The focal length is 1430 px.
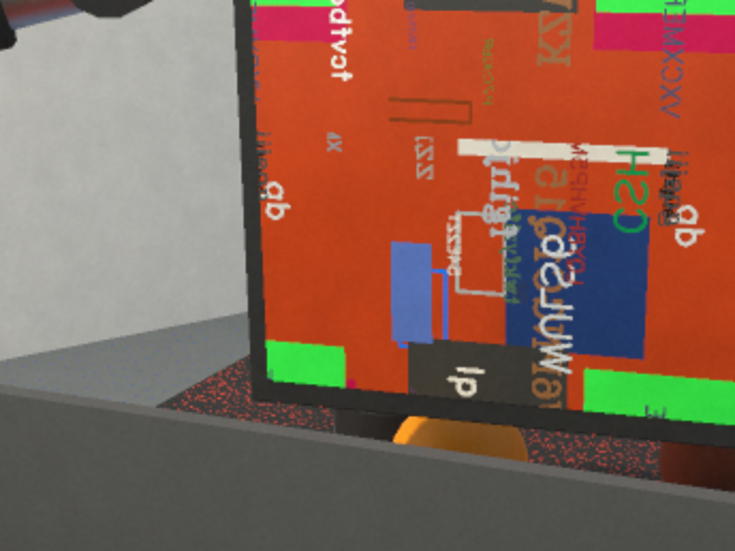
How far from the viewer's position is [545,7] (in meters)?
0.607

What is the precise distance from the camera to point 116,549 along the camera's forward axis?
1.681 feet

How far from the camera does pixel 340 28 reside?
638mm

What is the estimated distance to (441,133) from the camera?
0.636 meters

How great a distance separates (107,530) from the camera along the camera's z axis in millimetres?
511
